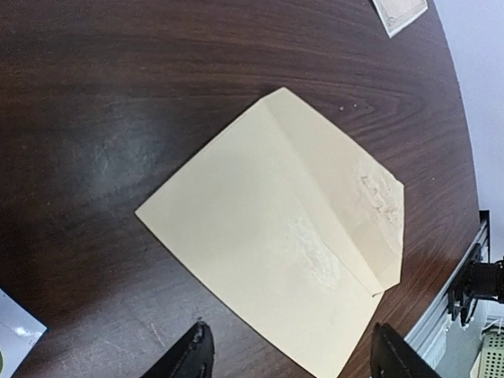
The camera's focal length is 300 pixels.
How far forward until the jaws are level with the envelope near (282, 215)?
(1) 6.7 centimeters
(2) 2.3 centimeters
(3) 3.9 centimeters
(4) 11.5 centimeters
4
Does the ray from the fingers go within 0.88 centimeters of the envelope near (282, 215)?
(1) No
(2) Yes
1
